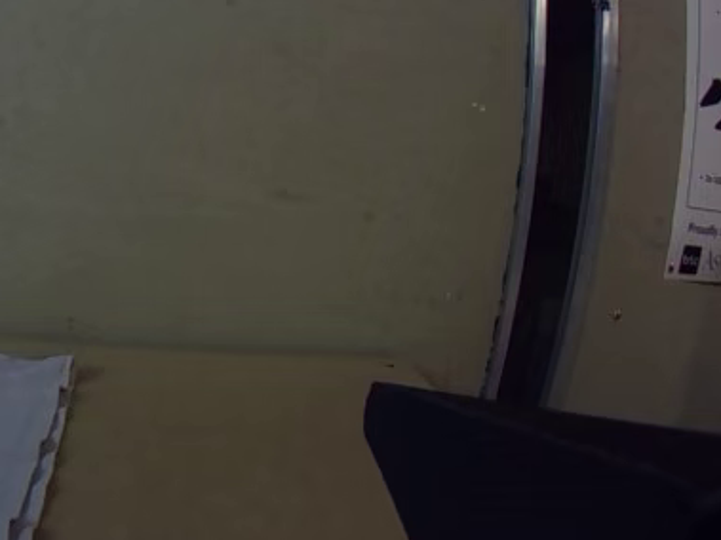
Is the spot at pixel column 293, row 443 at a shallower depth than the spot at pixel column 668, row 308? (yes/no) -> yes
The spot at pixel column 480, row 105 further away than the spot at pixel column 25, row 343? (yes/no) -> yes
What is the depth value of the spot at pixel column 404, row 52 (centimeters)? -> 57.0
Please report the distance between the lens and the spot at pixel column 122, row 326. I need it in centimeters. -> 54.4
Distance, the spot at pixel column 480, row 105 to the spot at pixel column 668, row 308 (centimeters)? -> 34.8
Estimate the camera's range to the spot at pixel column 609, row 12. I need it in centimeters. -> 60.1
